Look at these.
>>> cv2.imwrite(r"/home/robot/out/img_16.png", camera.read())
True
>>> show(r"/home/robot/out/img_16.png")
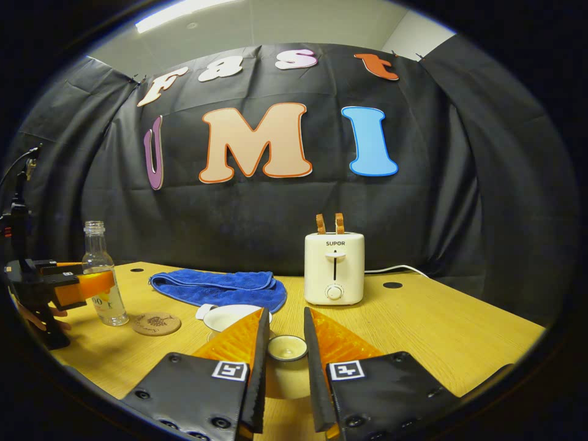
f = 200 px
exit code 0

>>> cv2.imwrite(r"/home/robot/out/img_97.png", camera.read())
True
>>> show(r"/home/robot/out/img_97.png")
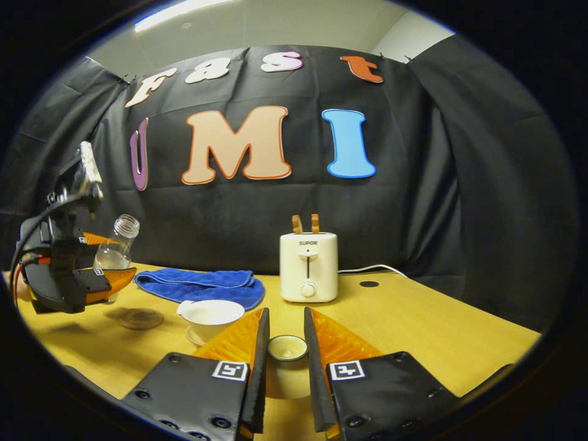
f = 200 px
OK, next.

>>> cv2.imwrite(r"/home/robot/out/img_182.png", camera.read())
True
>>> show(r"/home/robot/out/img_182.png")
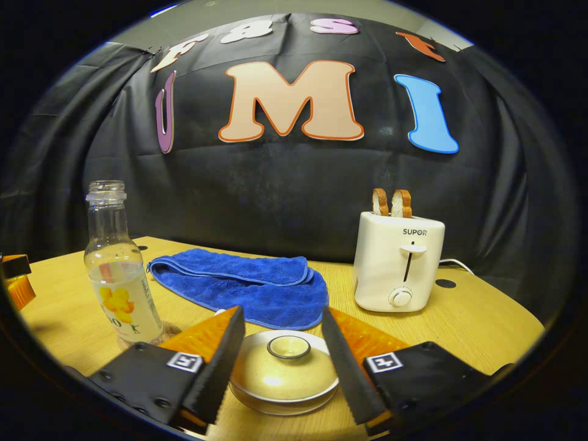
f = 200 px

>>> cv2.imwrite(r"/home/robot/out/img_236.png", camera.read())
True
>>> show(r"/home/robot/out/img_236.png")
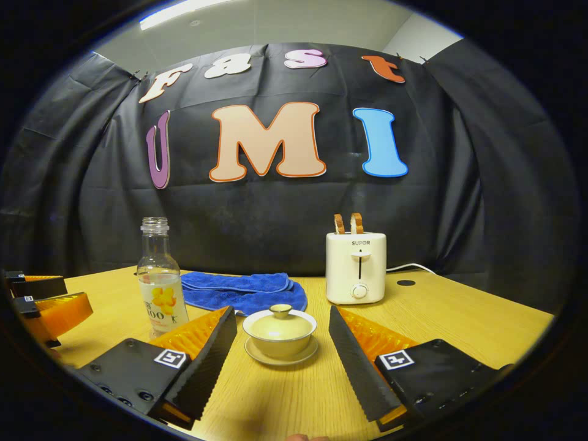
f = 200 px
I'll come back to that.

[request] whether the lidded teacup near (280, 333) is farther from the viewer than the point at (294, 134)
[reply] No
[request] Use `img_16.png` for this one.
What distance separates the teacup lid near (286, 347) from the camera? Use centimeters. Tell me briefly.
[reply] 9.9 cm or so.
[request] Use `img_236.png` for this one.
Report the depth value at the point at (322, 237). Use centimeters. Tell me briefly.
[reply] Approximately 62.7 cm.
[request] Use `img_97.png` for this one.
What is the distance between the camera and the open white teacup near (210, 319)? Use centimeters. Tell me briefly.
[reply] Looks like 21.3 cm.
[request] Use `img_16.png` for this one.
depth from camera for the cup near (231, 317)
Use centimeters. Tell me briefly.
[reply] 22.2 cm from the camera.
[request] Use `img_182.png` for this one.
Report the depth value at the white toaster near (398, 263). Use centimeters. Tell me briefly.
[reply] It's 24.9 cm away.
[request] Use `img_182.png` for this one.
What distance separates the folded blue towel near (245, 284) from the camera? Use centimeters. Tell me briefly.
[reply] Approximately 34.3 cm.
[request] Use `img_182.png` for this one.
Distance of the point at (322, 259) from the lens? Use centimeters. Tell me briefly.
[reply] Roughly 54.2 cm.
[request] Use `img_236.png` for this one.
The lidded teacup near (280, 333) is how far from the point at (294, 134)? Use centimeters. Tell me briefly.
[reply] About 63.2 cm, straight-line.
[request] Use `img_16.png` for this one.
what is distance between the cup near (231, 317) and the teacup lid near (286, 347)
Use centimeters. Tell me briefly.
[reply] About 15.8 cm apart.
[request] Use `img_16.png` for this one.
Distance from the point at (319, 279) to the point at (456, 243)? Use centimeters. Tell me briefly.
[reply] 56.2 cm or so.
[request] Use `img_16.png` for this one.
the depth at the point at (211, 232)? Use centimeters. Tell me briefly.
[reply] Roughly 65.7 cm.
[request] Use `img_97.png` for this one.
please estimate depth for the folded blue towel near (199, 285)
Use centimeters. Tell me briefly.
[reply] The folded blue towel near (199, 285) sits about 45.0 cm away.
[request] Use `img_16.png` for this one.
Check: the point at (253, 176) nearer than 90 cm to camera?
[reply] Yes
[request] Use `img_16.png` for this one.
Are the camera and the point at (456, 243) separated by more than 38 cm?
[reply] Yes
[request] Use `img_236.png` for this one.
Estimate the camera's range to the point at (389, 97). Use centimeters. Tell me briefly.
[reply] About 60.0 cm.
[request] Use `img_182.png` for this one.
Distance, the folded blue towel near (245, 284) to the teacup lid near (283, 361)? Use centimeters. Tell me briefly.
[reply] Somewhere around 26.0 cm.
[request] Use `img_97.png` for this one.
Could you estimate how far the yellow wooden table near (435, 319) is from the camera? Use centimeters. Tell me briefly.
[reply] Its depth is about 24.2 cm.
